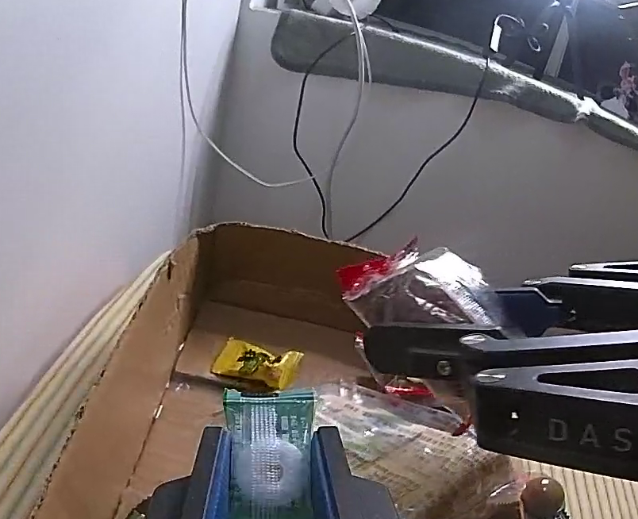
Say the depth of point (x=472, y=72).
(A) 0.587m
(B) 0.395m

(A)

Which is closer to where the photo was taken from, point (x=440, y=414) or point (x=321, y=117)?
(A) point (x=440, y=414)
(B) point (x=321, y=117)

(A)

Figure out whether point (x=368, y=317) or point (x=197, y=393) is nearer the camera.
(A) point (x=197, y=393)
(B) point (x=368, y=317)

(B)

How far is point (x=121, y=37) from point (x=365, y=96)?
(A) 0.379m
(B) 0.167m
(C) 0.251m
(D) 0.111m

(A)

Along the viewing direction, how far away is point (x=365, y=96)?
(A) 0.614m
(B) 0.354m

(A)

